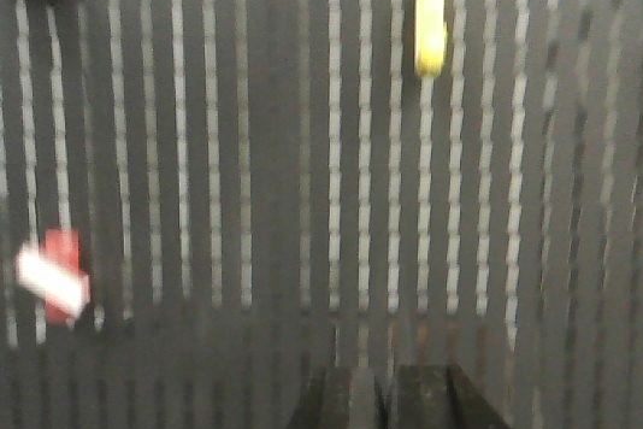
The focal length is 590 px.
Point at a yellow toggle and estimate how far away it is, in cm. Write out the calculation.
Position in the image: (429, 4)
Opposite edges: (416, 28), (446, 28)
Span in the image = 446 - 416 = 30 px
Physical span ≈ 1.5 cm
Depth = focal length × physical span / span in the image = 590 × 1.5 / 30 = 29.5 cm
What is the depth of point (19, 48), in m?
0.32
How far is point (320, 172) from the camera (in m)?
0.32
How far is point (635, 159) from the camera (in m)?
0.32
